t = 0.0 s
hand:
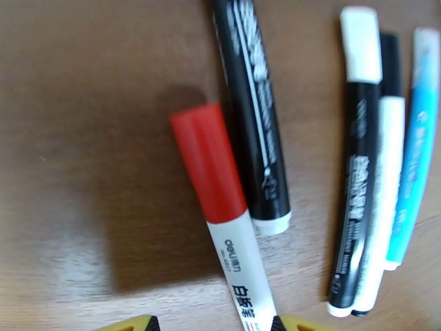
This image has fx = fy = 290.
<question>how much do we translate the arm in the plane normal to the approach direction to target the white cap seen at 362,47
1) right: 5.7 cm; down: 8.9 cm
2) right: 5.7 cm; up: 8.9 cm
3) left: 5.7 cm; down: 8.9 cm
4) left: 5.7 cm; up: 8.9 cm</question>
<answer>2</answer>
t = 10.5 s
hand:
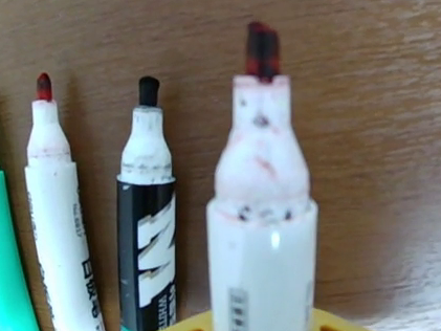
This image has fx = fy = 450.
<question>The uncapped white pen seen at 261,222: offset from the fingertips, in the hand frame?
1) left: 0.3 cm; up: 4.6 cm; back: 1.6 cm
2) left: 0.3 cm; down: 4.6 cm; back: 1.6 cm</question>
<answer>1</answer>
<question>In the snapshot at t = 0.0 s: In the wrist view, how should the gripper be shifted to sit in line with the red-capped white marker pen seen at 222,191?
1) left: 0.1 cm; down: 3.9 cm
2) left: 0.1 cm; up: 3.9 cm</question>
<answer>2</answer>
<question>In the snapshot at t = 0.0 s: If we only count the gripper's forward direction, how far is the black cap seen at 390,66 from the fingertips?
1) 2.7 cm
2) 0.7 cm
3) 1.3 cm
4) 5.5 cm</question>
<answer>4</answer>
